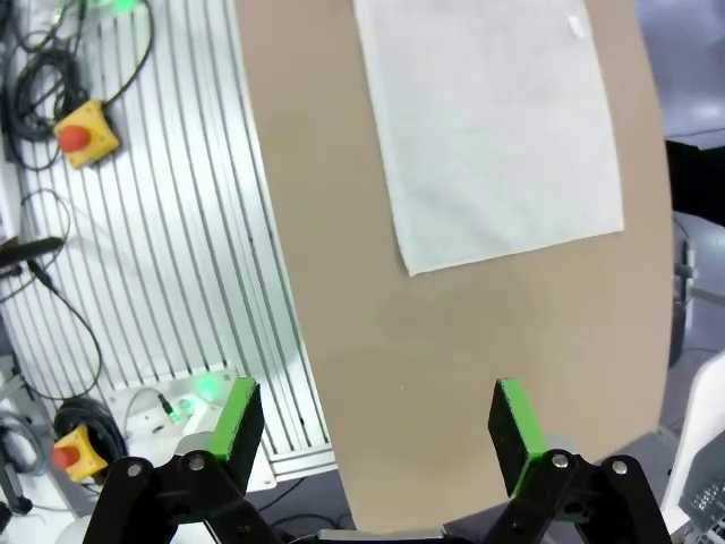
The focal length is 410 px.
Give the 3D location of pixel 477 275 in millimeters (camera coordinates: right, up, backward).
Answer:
(138, 5, -486)

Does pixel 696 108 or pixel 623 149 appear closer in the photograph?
pixel 623 149

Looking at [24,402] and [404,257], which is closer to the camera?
[404,257]

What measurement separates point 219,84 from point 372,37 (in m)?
0.242

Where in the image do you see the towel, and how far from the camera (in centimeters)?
(493, 126), 45.1 centimeters

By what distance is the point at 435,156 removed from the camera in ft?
1.472

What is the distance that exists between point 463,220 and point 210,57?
42.6 cm

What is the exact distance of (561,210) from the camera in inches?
19.17

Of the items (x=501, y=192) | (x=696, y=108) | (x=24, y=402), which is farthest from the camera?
(x=696, y=108)

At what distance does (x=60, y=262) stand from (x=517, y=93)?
0.706 meters

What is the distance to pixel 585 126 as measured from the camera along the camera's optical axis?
0.470 metres

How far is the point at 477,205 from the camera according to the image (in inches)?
18.42

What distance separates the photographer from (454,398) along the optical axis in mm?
516

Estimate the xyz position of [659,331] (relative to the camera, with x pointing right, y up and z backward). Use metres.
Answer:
(0.502, -0.087, -0.566)

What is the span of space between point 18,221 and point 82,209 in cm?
11.4

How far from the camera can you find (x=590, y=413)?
22.43 inches

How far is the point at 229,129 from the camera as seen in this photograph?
53.5cm

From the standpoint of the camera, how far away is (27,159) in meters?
0.481
